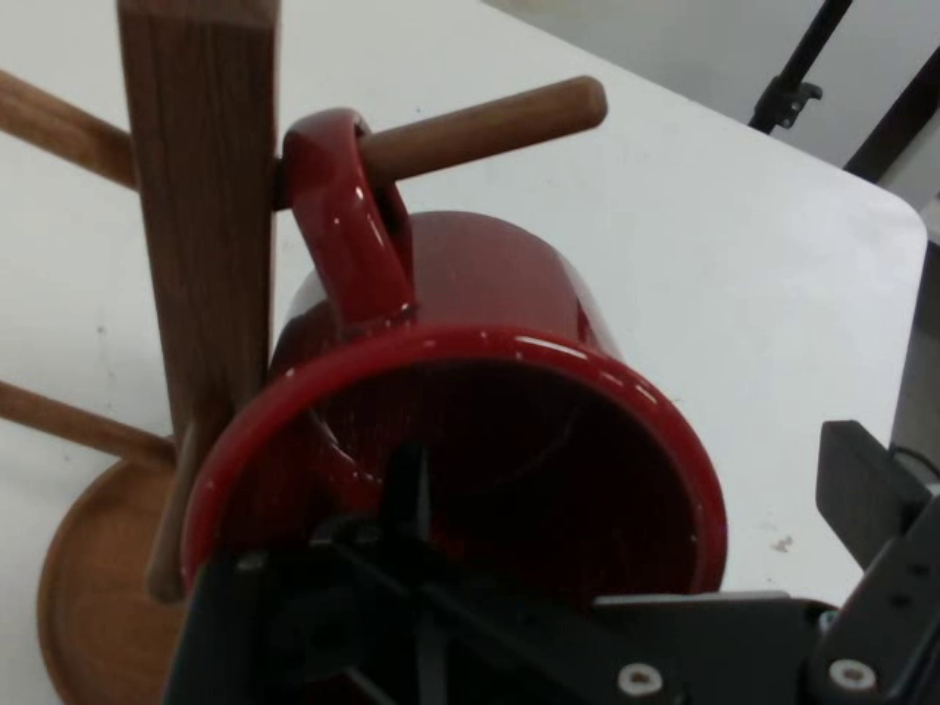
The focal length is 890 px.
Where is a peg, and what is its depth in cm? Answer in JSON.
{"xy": [486, 127], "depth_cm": 15.1}
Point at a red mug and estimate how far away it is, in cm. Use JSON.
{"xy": [486, 425], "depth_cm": 24.9}
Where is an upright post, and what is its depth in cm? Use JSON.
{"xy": [199, 191], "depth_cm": 15.0}
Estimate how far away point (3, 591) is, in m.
0.371
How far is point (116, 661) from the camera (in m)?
0.351
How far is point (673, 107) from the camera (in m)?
0.607
